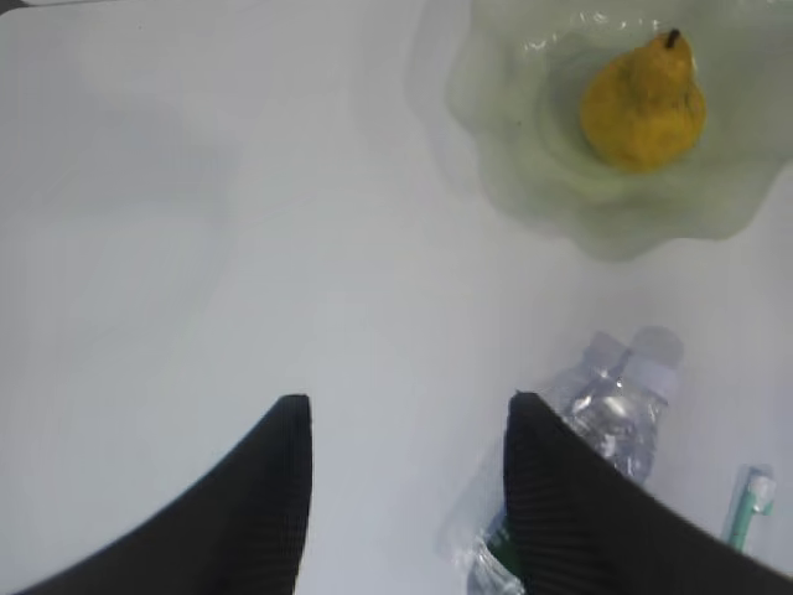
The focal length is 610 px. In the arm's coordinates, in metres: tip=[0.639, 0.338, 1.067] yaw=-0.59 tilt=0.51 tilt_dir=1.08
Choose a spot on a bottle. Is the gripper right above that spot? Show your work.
Bottle: at (613, 397)
Spot straight below the gripper: (426, 382)
Gap right in the picture ≈ 0.123 m
Gap up in the picture ≈ -0.008 m
Picture right, in the arm's axes = (cos(yaw), sin(yaw)) = (cos(-0.59), sin(-0.59)) = (0.831, -0.556)
Picture up, in the arm's axes = (-sin(yaw), cos(yaw)) = (0.556, 0.831)
Move = gap right × picture right + gap up × picture up = 0.123 × (0.831, -0.556) + (-0.008) × (0.556, 0.831) = (0.098, -0.075) m
Goal = tip + move = (0.639, 0.338) + (0.098, -0.075) = (0.737, 0.263) m
Length of the move = √(0.098² + (-0.075)²) = 0.123 m
Lined up (within 0.02 m)? 0.123 ≥ 0.02, so no
